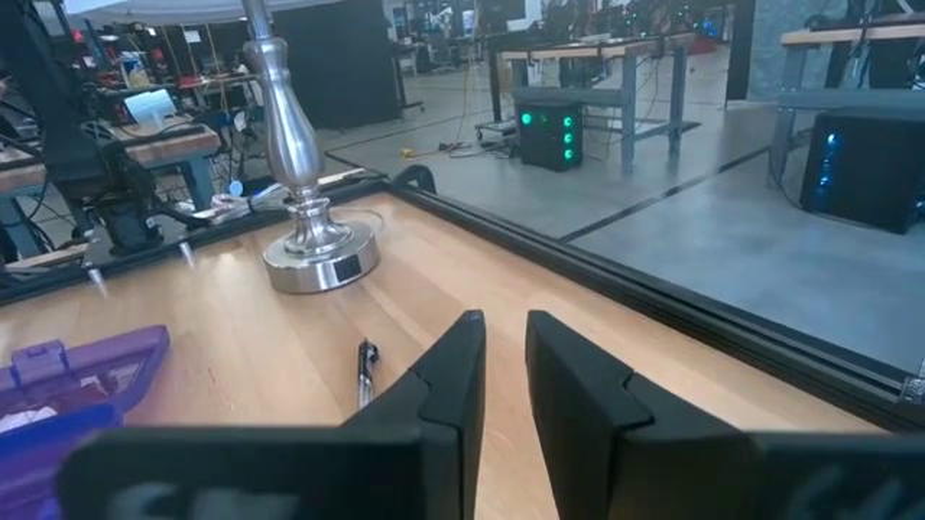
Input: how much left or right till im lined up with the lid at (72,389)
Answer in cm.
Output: 33.5 cm left
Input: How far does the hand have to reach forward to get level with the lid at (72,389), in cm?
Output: 22.5 cm
